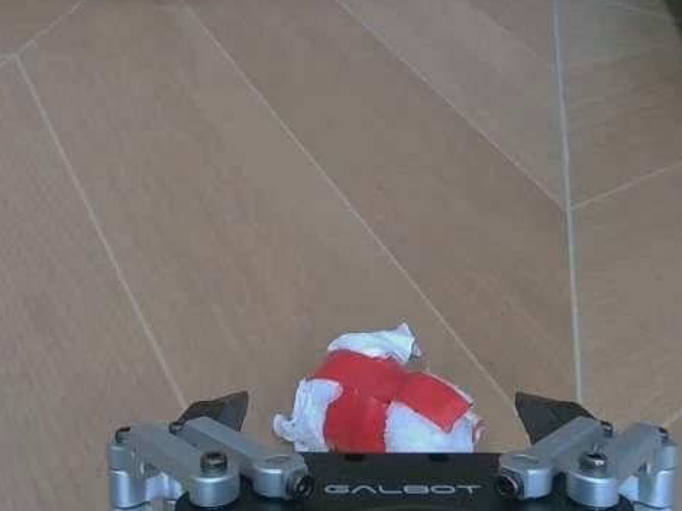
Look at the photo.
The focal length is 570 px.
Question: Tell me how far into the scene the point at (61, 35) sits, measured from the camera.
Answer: The point at (61, 35) lies at roughly 437 mm from the camera.

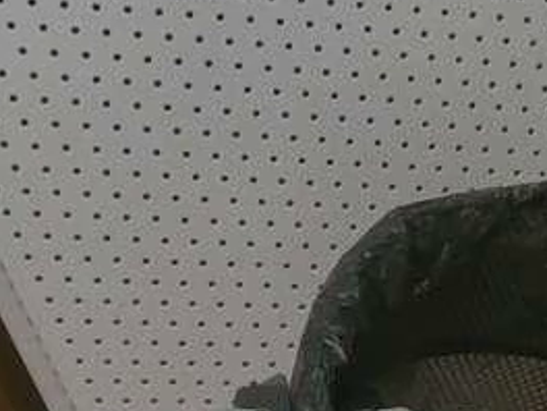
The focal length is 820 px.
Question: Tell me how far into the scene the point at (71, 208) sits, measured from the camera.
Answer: The point at (71, 208) lies at roughly 532 mm from the camera.

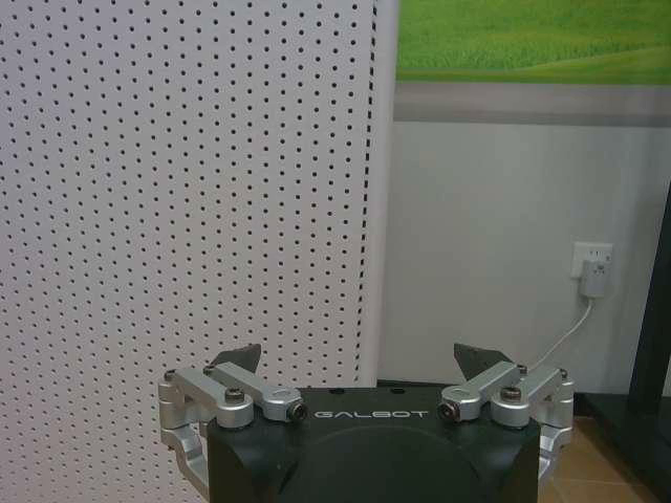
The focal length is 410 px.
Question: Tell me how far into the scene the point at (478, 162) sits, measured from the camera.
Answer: The point at (478, 162) lies at roughly 939 mm from the camera.

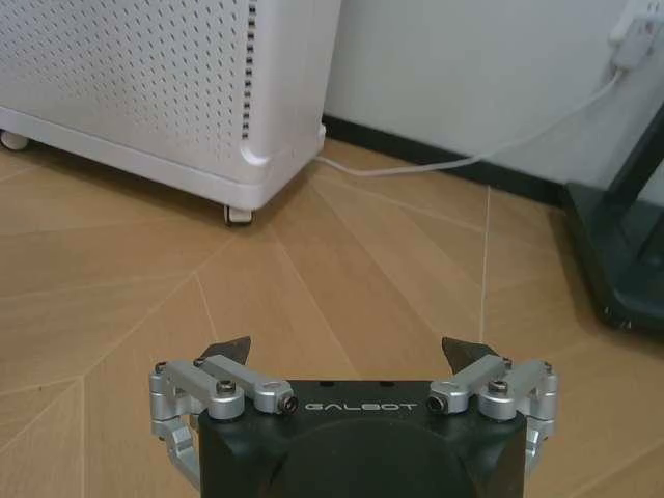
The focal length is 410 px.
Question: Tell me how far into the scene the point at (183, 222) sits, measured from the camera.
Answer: The point at (183, 222) lies at roughly 677 mm from the camera.

